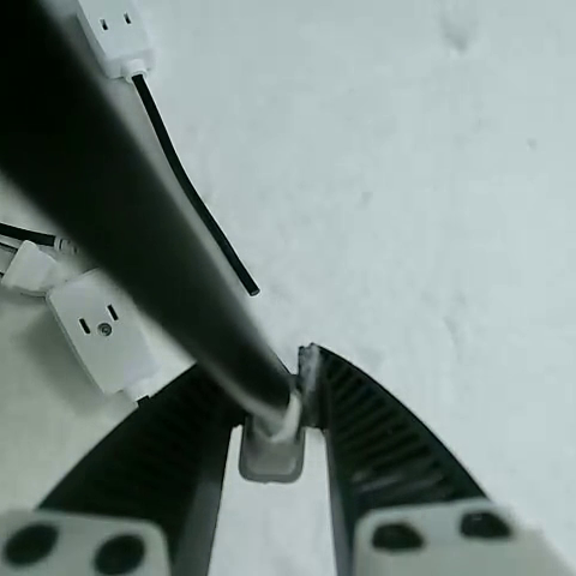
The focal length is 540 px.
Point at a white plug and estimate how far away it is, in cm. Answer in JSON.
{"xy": [97, 317], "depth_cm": 22.0}
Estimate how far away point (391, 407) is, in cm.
11.0
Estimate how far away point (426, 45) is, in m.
0.325
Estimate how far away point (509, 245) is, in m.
0.289
